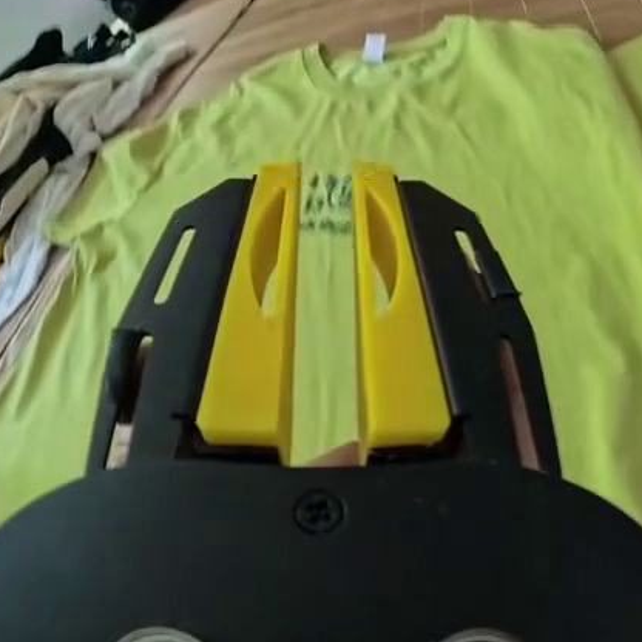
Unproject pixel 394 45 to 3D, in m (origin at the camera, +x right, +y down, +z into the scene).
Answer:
(0.098, -0.351, 0.471)

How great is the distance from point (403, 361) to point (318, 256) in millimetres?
317

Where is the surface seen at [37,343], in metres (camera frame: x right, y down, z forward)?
(-0.356, 0.050, 0.489)

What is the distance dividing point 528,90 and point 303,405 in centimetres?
34.4

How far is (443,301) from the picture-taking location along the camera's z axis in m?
0.082

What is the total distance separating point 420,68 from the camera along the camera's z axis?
0.430 m

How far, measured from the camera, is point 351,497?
56mm

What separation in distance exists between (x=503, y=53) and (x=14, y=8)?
2445 millimetres

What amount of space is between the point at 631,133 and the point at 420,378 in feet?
1.100

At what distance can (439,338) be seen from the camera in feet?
0.253

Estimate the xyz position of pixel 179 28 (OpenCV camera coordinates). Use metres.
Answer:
(-0.380, -0.728, 0.890)

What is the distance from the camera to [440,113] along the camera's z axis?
1.278ft

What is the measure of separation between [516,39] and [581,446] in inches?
15.58

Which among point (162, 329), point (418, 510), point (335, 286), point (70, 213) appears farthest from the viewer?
point (70, 213)

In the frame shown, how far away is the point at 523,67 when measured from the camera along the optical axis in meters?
0.344

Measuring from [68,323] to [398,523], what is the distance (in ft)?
1.800

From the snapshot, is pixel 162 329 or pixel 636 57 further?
pixel 636 57

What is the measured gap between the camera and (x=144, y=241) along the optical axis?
1.668ft

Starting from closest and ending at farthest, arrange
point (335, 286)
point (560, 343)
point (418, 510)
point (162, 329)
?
1. point (418, 510)
2. point (162, 329)
3. point (560, 343)
4. point (335, 286)

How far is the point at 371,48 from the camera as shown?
18.54 inches

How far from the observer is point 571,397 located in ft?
0.795

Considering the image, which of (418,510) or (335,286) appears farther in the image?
(335,286)

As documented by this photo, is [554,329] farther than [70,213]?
No
